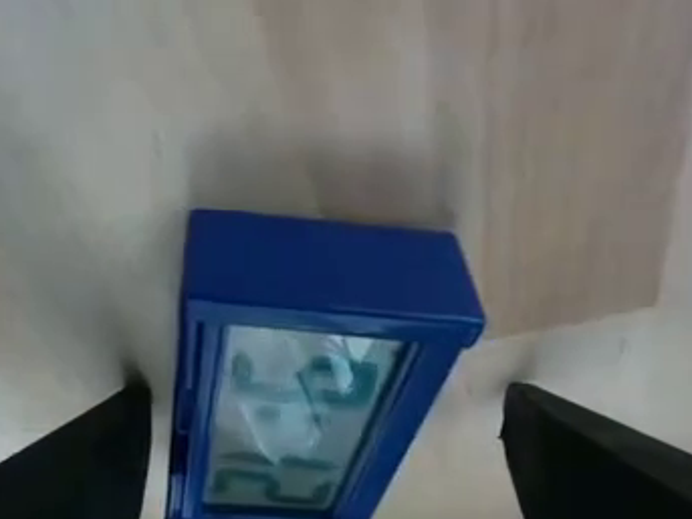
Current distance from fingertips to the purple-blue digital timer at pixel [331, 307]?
1.5 in
